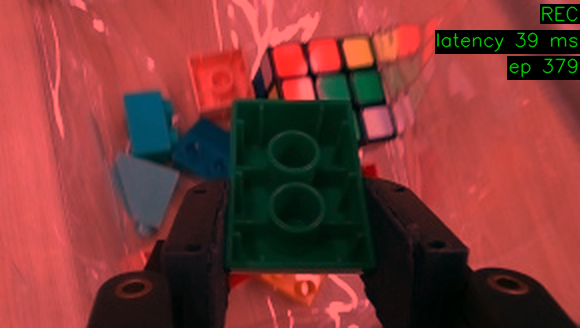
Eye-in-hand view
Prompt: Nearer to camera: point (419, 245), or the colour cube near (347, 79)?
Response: point (419, 245)

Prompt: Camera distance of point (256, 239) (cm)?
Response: 8.7

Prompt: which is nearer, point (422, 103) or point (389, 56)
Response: point (389, 56)

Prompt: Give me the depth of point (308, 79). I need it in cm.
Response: 21.3

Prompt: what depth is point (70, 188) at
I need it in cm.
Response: 22.3

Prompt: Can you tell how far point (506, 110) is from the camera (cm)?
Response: 31.7

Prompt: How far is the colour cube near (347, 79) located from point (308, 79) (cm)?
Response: 2.0

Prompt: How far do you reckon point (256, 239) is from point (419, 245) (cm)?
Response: 3.2

